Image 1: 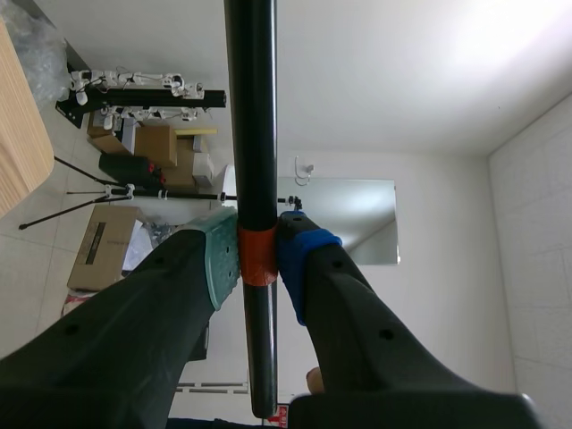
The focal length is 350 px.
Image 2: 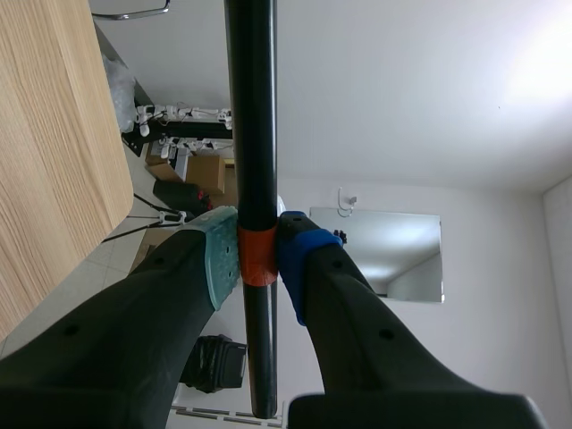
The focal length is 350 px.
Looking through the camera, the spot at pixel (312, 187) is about 2.65 m away.
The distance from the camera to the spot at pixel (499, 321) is 2.27 m.
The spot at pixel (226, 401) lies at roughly 2.18 m from the camera.
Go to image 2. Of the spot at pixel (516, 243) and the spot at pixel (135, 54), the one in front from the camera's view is the spot at pixel (135, 54).
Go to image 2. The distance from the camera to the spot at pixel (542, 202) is 2.44 m.
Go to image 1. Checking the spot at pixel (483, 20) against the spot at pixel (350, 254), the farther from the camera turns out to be the spot at pixel (350, 254).
